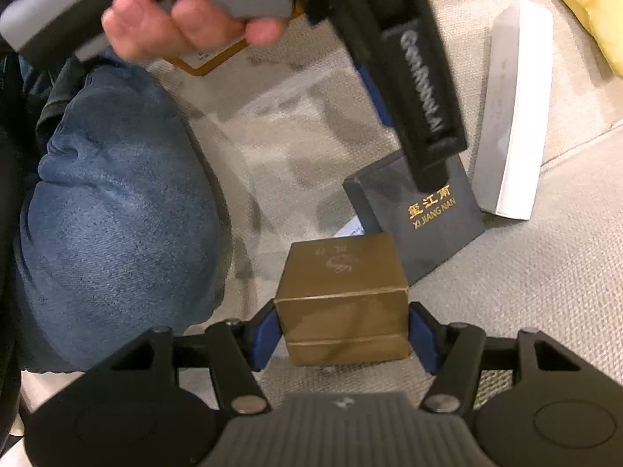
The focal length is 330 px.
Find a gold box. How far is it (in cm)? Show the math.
Location: (341, 300)
Edges: (276, 308), (407, 294)
Span in the image = sqrt((407 - 276)**2 + (308 - 294)**2) = 132 px
True span ~ 5.2 cm
Depth = focal length * true span / span in the image = 330 * 5.2 / 132 = 13.0 cm
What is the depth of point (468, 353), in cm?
8.1
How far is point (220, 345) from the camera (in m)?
0.081
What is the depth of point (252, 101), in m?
0.246
